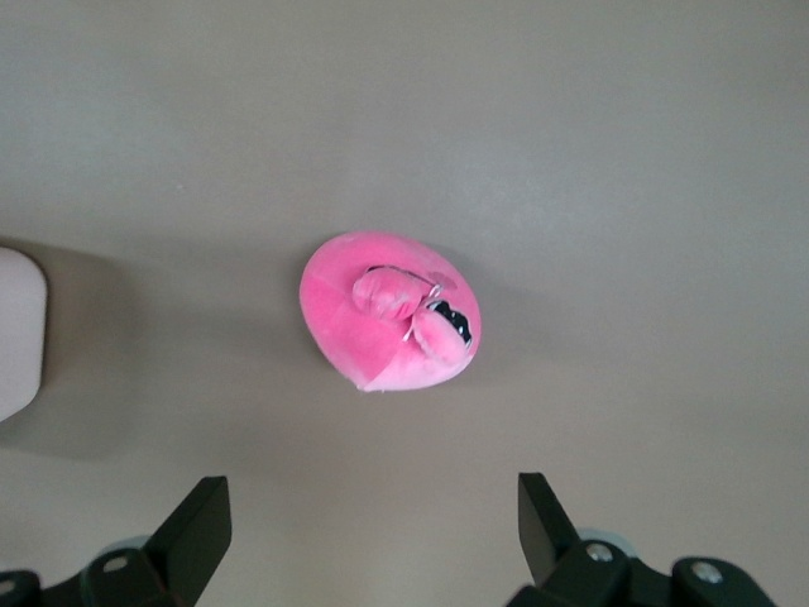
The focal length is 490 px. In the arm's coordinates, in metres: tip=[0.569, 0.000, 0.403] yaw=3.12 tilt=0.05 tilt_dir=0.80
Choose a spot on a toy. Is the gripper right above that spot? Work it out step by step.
Toy: pixel (392, 315)
Where the gripper would land: (401, 332)
Gap right in the picture ≈ -0.005 m
Gap up in the picture ≈ 0.017 m
Picture right, in the arm's axes = (cos(yaw), sin(yaw)) = (cos(3.12), sin(3.12)) = (-1.000, 0.022)
Picture up, in the arm's axes = (-sin(yaw), cos(yaw)) = (-0.022, -1.000)
Move = gap right * picture right + gap up * picture up = -0.005 * (-1.000, 0.022) + 0.017 * (-0.022, -1.000) = (0.005, -0.017) m
Target = tip + move = (0.569, 0.000) + (0.005, -0.017) = (0.574, -0.017) m
Length of the move = sqrt(0.005^2 + (-0.017)^2) = 0.018 m
Lined up (within 0.02 m)? 0.018 < 0.02, so yes
